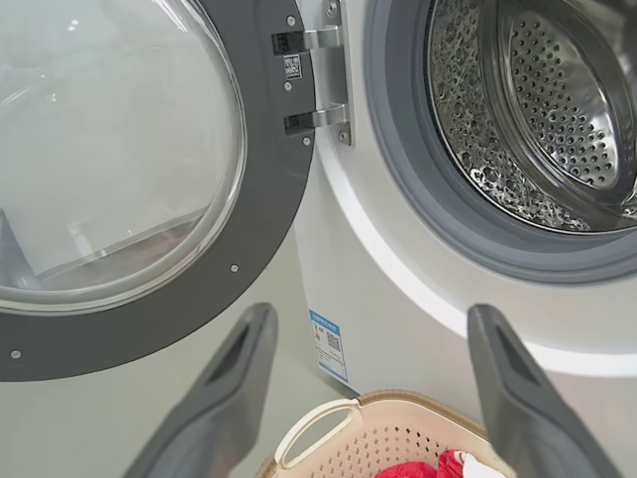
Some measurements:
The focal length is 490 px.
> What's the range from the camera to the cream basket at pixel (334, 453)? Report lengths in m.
I'd estimate 0.490 meters.
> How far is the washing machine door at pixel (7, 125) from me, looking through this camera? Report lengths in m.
Estimated at 0.331 meters.
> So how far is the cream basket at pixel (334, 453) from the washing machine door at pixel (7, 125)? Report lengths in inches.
About 15.7 inches.
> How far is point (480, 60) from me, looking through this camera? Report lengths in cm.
Roughly 69.4 centimeters from the viewpoint.
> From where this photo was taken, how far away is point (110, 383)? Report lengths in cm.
It's roughly 78.7 centimeters from the lens.
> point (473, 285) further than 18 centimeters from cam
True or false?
true
